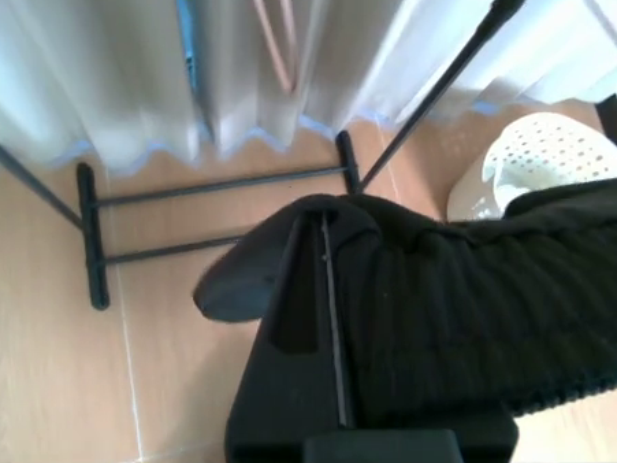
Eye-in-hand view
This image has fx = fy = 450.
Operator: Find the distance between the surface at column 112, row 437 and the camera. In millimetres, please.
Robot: 1089
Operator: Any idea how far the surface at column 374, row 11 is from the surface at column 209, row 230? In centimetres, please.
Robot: 70.7
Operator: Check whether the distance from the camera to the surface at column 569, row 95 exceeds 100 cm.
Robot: yes
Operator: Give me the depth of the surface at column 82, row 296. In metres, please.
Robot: 1.171
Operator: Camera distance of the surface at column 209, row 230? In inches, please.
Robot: 50.2
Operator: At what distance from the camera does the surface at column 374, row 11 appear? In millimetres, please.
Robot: 902
